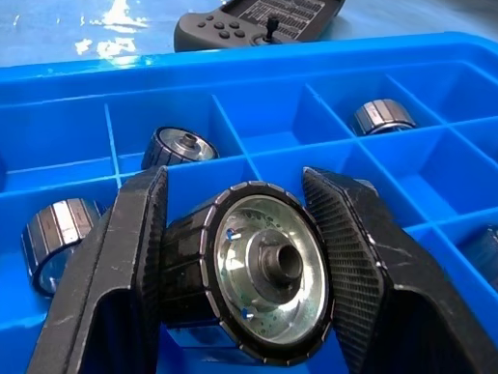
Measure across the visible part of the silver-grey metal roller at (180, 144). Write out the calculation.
Physical size ≈ 2.7 cm
Edges: (147, 149), (207, 140)
Apparent size = √((207 − 147)² + (149 − 140)²) = 61 px
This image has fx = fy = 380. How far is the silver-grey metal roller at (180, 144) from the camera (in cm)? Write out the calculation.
Distance from the camera = focal length × physical size ÷ apparent size = 380 × 2.7 ÷ 61 = 16.8 cm
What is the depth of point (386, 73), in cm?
20.8
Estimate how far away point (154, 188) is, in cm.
8.4
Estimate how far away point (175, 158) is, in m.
0.16
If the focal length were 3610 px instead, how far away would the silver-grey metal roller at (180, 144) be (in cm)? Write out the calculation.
Distance from the camera = focal length × physical size ÷ apparent size = 3610 × 2.7 ÷ 61 = 159.8 cm
